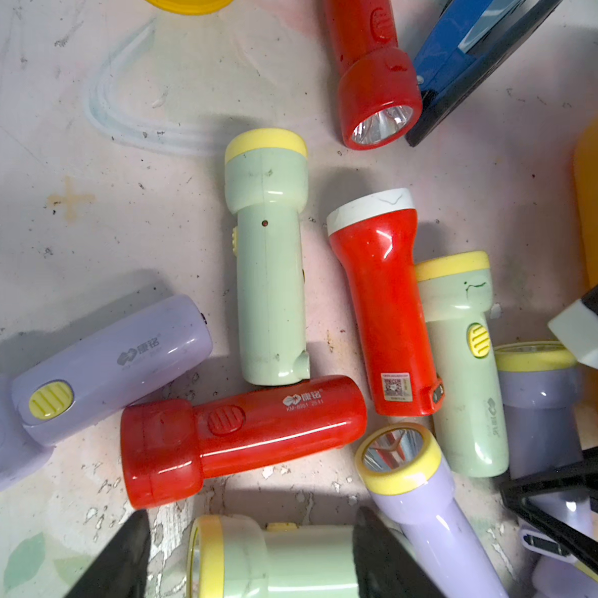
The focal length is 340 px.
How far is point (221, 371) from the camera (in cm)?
20.0
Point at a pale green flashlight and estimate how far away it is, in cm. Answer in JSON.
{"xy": [267, 175], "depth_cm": 16.8}
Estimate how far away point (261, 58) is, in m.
0.219
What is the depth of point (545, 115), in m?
0.265
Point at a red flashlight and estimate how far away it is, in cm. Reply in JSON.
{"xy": [183, 443], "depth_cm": 15.5}
